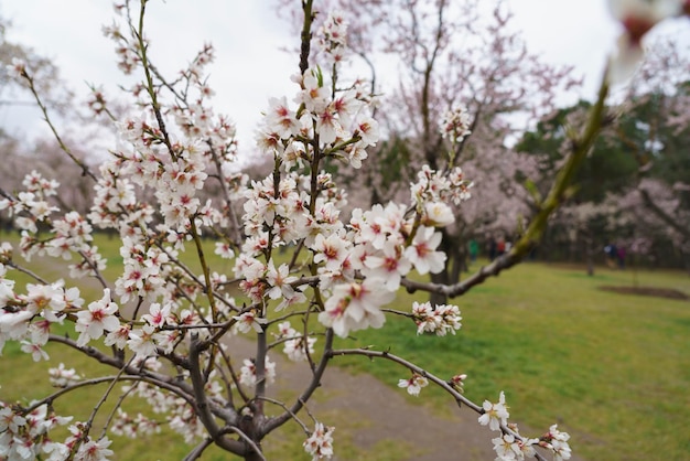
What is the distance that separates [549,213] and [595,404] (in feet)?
20.3

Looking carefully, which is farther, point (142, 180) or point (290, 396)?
point (290, 396)

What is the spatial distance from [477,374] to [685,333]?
6738 millimetres

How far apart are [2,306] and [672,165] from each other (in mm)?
32047

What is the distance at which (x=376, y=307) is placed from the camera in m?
0.88

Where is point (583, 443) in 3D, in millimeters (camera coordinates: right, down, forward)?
(2781, 2486, 4312)

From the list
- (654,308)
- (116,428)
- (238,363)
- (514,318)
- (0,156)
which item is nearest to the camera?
(116,428)

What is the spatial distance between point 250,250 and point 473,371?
5672mm

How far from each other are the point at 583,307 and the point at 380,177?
7.56 meters

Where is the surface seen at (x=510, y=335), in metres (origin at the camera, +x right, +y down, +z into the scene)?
(3.64, 2.31, 8.11)

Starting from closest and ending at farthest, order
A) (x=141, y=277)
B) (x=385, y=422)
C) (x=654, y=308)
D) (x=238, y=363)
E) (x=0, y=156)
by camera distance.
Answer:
(x=141, y=277) < (x=385, y=422) < (x=238, y=363) < (x=654, y=308) < (x=0, y=156)

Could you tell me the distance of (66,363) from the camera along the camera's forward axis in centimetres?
613

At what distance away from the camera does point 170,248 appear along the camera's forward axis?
7.38 feet

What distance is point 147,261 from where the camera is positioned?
4.88ft

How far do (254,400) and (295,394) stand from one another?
11.1ft

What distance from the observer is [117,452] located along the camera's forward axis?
3906mm

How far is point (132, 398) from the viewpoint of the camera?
5.11 m

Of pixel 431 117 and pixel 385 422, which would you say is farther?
pixel 431 117

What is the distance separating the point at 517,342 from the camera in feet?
25.2

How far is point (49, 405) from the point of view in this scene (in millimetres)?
1639

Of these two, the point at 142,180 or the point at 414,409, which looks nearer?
the point at 142,180

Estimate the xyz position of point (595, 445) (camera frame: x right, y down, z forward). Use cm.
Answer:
(292, 249, 430)

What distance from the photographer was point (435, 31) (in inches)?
290
